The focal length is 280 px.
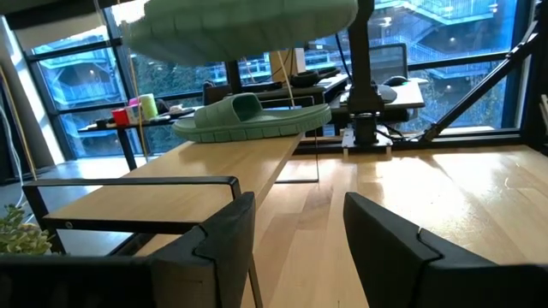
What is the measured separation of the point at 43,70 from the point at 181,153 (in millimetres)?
4563

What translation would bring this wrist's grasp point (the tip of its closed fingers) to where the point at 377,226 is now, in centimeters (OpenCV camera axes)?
(1.8, 0.1, -3.1)

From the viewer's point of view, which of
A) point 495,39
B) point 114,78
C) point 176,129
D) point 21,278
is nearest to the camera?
point 21,278

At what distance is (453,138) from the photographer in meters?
0.66

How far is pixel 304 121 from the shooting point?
41.4cm

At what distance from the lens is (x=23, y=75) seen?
3.65 metres

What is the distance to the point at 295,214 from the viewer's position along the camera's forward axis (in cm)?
48.8

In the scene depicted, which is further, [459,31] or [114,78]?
[114,78]

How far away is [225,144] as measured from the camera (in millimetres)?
429

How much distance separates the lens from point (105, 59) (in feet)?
11.27

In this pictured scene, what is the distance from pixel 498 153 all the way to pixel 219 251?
73.5 cm

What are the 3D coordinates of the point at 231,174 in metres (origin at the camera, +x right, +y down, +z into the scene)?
(-0.047, 0.018, 0.292)

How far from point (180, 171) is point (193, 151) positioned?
0.292 ft

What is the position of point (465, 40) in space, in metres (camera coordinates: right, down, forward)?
(1.631, -1.007, 2.367)

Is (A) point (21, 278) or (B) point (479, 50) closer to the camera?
(A) point (21, 278)

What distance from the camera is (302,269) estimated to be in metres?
0.36

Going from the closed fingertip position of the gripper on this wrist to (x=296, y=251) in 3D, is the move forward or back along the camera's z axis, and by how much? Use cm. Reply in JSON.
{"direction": "forward", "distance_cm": 28.3}

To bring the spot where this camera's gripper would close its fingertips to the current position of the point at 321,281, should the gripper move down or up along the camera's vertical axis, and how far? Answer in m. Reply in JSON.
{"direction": "down", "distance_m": 0.131}

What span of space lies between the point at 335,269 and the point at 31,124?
4.88 metres

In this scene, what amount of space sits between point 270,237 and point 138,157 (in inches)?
137.02

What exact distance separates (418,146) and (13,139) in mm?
5157

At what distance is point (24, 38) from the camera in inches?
140.09

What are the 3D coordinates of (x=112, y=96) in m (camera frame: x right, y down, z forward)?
(-2.133, -0.793, 3.580)

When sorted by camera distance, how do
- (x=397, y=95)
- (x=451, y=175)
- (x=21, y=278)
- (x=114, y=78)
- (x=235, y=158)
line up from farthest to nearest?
(x=114, y=78)
(x=397, y=95)
(x=451, y=175)
(x=235, y=158)
(x=21, y=278)

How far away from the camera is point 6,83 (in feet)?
11.77

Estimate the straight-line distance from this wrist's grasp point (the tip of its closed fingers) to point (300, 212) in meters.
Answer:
0.39

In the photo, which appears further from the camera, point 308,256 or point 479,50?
point 479,50
